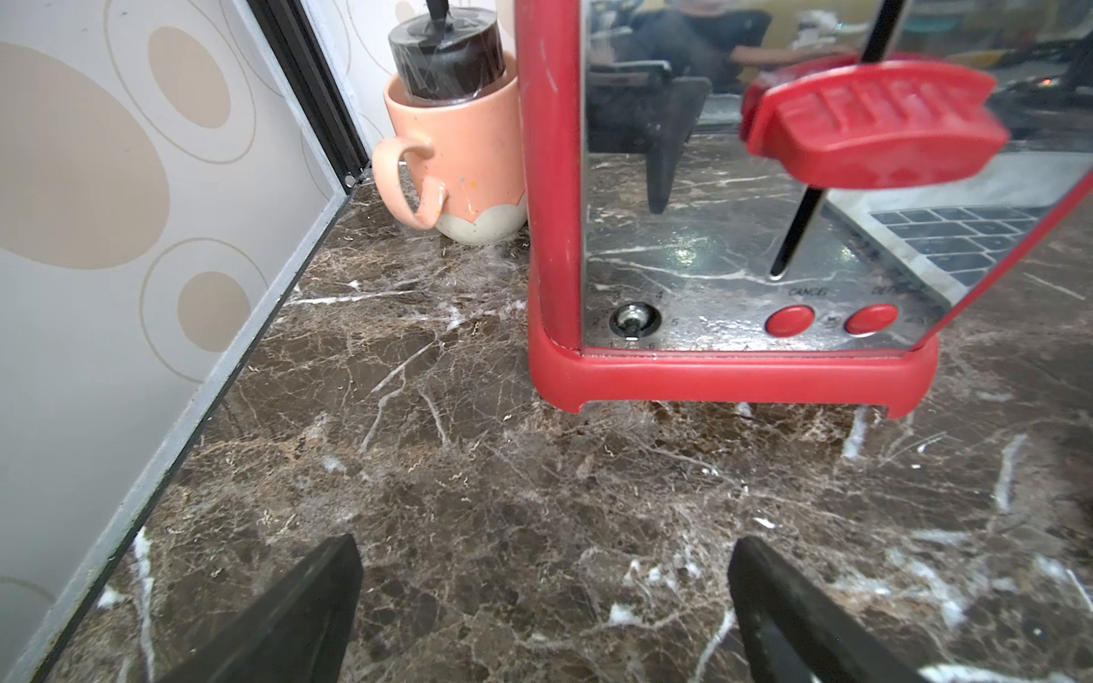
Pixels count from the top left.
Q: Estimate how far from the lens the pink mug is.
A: approximately 0.232 metres
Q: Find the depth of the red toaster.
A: approximately 0.107 metres
